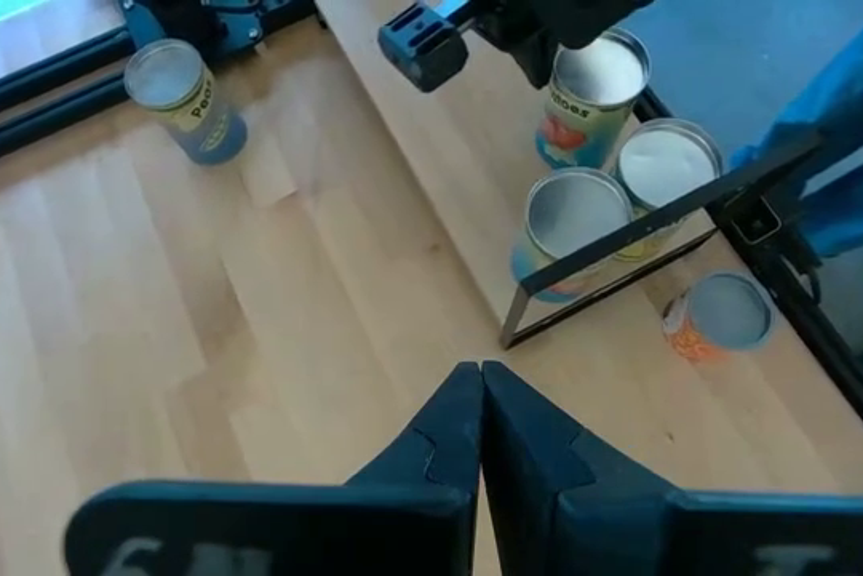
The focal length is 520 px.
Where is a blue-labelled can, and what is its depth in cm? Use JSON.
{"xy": [170, 79], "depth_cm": 43.7}
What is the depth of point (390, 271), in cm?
48.0
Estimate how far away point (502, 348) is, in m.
0.45
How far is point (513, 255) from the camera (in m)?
0.40
